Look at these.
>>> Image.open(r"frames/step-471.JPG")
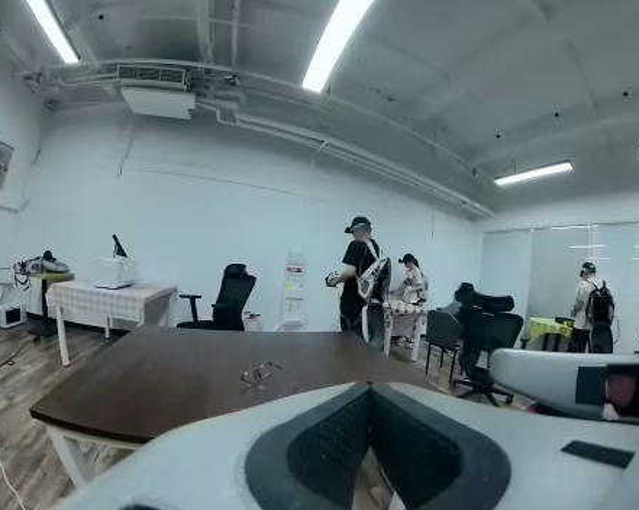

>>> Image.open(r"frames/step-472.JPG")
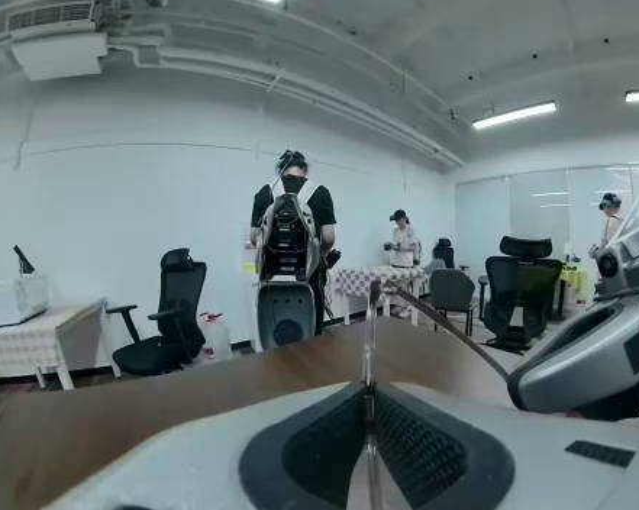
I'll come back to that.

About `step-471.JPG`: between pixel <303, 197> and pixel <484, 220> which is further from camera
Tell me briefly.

Pixel <484, 220>.

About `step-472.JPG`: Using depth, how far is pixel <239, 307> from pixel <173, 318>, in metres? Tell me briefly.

About 0.96 m apart.

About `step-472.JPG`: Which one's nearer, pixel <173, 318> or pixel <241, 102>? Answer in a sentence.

The closer one is pixel <173, 318>.

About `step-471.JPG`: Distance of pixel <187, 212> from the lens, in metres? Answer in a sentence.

That's 2.63 m.

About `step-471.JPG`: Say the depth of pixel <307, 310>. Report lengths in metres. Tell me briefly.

Depth: 2.99 m.

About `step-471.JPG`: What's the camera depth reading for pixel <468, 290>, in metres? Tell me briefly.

Around 3.80 m.

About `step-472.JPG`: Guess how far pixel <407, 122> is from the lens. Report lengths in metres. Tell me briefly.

3.21 m.

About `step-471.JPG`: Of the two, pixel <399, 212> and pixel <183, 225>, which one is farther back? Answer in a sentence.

Pixel <399, 212> is deeper.

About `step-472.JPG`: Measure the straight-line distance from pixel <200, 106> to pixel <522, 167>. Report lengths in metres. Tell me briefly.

About 4.72 m apart.

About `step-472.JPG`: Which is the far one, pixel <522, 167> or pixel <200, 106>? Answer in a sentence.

Pixel <522, 167> is further.

